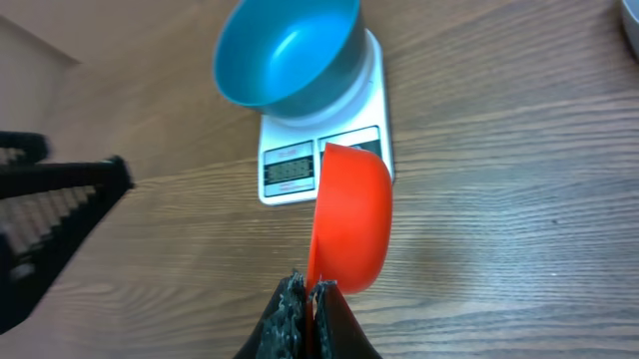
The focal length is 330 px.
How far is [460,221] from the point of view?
276 mm

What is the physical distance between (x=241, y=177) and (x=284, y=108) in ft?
0.484

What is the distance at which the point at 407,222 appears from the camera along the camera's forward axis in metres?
0.298

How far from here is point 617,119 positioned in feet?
0.813

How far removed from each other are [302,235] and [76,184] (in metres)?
0.228

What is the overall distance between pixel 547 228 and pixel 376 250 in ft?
0.672

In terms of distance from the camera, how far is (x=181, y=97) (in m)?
0.545

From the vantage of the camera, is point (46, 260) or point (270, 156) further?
point (270, 156)

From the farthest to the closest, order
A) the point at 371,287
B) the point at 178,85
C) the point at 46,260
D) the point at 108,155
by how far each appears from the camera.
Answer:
the point at 108,155
the point at 178,85
the point at 371,287
the point at 46,260

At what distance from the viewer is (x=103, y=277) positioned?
486 millimetres

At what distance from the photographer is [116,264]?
18.94 inches

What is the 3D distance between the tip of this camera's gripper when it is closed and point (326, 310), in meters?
0.023

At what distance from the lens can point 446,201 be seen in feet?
0.943

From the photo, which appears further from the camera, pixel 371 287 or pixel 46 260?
pixel 371 287

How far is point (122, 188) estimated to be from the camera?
0.556ft

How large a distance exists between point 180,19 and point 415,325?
2.228 feet

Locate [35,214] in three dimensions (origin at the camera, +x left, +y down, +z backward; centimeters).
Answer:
(12.0, 1.6, -13.7)

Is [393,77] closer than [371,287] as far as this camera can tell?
No

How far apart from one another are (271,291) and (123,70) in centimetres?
62.0

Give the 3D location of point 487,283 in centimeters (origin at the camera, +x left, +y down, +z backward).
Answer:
(-13.4, 8.3, -25.3)

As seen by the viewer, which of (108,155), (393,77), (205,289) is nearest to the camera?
(393,77)

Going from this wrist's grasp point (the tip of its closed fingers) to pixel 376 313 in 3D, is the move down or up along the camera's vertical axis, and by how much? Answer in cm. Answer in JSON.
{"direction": "down", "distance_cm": 8.5}

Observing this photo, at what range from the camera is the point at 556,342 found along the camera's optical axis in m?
0.222

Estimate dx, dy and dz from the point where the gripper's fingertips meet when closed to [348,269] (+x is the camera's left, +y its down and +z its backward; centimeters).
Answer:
(-1.1, -0.3, -1.6)

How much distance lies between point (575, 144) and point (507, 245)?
0.097m

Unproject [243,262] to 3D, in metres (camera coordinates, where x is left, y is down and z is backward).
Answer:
(0.084, 0.097, -0.371)

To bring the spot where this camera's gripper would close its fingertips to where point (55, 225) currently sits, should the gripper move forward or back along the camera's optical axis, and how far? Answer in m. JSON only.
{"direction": "forward", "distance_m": 0.050}
